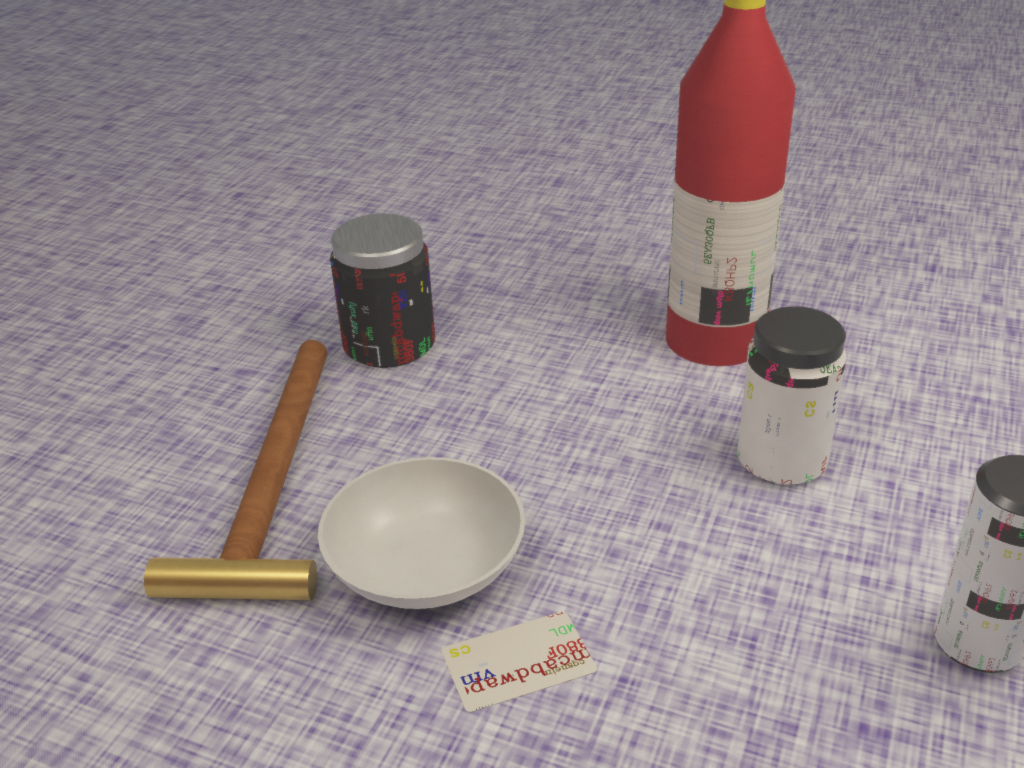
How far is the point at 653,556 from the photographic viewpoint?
0.763m

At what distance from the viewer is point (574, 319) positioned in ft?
3.341

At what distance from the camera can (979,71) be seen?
1503 millimetres

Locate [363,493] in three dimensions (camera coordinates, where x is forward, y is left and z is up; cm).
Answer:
(78.5, 10.6, -7.8)

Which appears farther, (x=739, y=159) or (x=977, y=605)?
(x=739, y=159)

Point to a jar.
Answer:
[791, 394]

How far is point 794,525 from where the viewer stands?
0.784 m

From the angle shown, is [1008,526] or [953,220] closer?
[1008,526]

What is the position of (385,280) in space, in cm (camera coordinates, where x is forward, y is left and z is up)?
(90.7, 10.4, 8.5)

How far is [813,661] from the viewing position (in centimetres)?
68.4

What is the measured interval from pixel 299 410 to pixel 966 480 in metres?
0.513

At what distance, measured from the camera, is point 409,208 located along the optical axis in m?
1.217

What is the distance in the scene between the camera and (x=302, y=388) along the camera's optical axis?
901 millimetres

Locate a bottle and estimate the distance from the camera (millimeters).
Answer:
(728, 187), 853 millimeters

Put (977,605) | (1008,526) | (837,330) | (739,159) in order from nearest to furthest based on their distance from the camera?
(1008,526)
(977,605)
(837,330)
(739,159)

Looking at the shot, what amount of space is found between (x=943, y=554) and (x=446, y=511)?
1.136ft

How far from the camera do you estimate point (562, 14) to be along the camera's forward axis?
5.806ft

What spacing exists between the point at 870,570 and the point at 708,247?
28.8 centimetres

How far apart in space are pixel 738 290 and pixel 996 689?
0.372 meters
